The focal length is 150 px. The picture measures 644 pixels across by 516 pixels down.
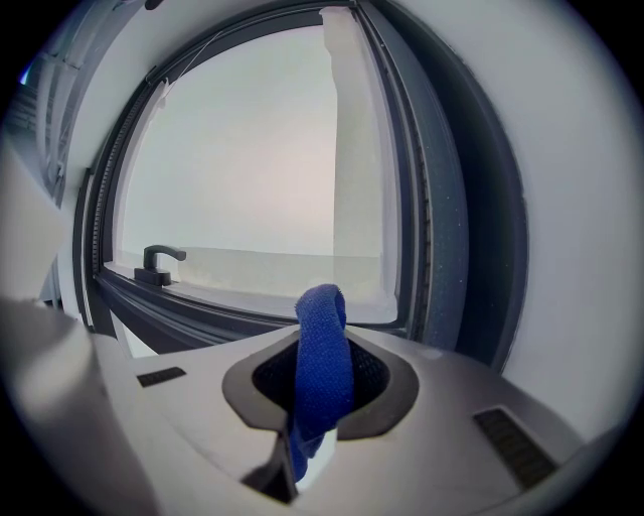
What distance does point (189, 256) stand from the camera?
0.19 m

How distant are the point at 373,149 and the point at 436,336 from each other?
189 millimetres

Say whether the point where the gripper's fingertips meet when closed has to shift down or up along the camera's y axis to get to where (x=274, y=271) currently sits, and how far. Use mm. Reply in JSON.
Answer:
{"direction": "up", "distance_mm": 31}

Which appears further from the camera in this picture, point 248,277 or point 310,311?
point 248,277

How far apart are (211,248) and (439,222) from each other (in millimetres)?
254

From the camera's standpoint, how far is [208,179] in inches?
7.27

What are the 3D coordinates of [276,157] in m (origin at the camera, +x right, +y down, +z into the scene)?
(-0.063, -0.121, 0.170)

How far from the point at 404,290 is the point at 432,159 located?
0.10 meters

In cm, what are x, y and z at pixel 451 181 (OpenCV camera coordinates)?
(8.0, -4.5, 7.5)

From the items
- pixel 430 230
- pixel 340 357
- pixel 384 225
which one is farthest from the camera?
pixel 384 225

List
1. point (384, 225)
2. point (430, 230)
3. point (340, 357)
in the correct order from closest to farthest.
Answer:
1. point (340, 357)
2. point (430, 230)
3. point (384, 225)

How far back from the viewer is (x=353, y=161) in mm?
155

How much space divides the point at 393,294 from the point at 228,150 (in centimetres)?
28.4

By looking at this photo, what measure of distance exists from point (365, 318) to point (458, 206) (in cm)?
10.8

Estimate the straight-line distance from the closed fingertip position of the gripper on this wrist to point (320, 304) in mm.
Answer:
34

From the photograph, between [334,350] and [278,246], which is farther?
[278,246]

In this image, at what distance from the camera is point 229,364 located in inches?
2.05

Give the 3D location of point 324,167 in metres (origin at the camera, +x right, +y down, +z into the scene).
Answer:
(-0.001, -0.099, 0.163)

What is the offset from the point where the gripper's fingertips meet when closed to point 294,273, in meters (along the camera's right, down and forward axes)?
(-0.029, -0.029, 0.066)

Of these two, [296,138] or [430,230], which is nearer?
[430,230]

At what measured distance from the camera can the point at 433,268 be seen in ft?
0.25

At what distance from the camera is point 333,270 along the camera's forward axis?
0.544ft

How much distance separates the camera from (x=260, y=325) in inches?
4.74

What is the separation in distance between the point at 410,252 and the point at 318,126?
0.614ft

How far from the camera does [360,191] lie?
0.511ft

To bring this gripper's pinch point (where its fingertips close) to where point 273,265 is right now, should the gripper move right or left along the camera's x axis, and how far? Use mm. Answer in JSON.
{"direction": "left", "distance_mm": 55}

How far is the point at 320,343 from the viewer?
0.07 metres
